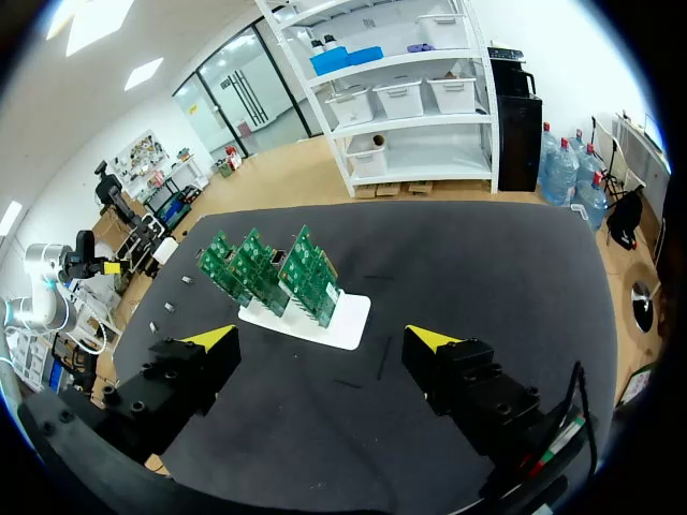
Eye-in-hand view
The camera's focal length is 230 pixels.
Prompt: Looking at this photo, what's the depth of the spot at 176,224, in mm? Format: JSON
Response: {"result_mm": 3250}

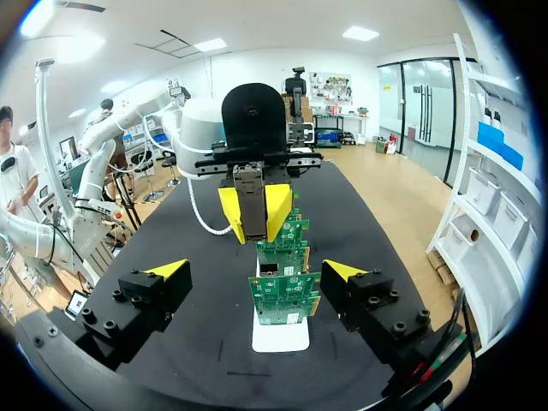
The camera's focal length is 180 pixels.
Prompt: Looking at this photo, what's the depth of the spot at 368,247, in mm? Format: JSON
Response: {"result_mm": 328}

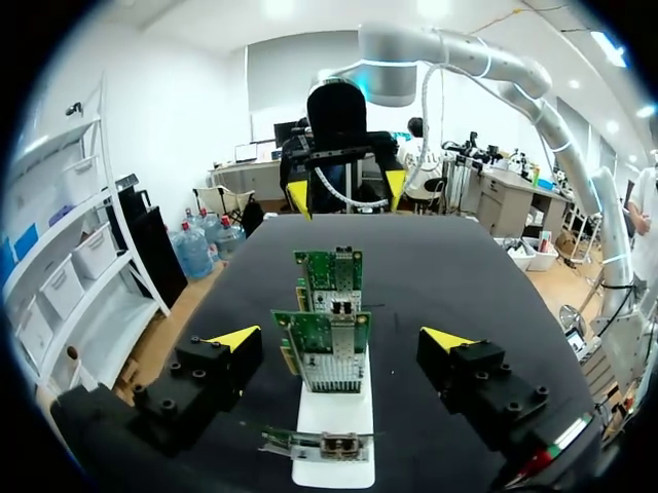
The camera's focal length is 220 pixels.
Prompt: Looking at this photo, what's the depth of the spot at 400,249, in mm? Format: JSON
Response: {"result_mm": 483}

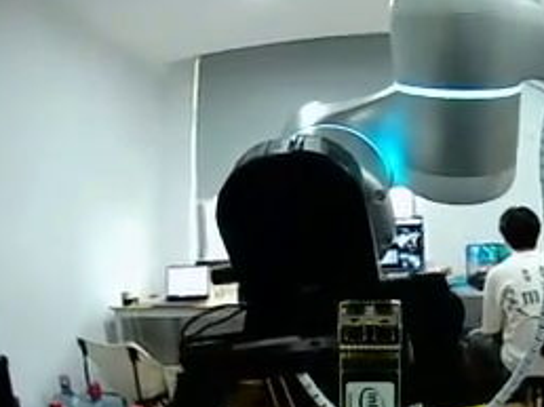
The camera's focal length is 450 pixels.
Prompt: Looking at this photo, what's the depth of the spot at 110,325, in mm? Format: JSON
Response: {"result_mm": 2631}

